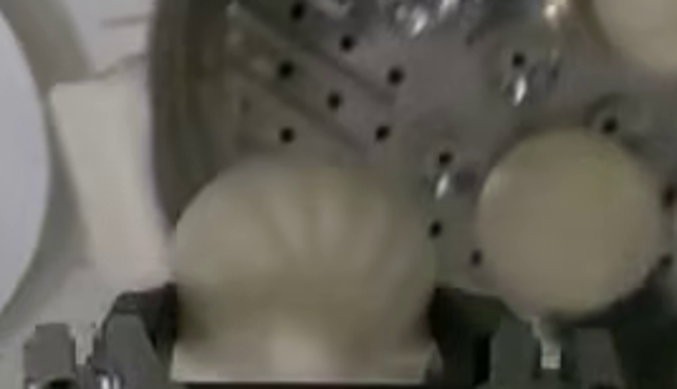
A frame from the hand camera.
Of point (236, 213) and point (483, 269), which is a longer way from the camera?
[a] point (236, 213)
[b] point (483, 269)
b
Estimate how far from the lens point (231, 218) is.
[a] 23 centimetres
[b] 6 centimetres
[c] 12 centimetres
a
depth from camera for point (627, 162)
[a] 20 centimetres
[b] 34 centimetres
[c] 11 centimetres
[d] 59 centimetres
b
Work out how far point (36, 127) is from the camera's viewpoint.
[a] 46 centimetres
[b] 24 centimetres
a
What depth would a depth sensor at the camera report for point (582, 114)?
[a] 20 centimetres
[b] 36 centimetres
b
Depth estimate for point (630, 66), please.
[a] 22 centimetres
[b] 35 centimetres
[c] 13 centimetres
b
